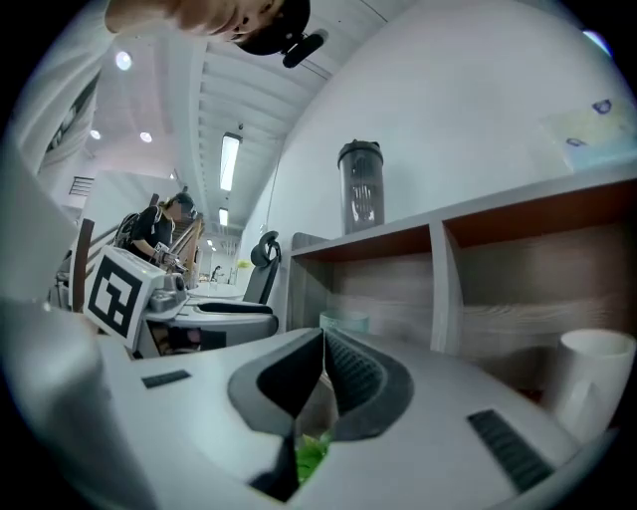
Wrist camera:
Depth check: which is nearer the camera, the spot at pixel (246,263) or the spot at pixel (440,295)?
The spot at pixel (440,295)

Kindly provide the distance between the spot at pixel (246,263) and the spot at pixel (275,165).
1.19m

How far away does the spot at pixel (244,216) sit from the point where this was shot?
3.77m

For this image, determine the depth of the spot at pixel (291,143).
1.22m

